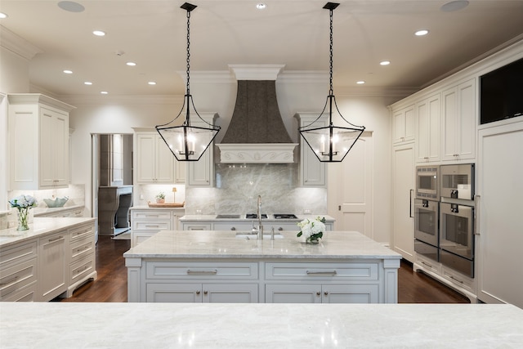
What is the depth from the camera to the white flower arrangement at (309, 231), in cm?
282.8
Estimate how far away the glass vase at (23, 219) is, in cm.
354.7
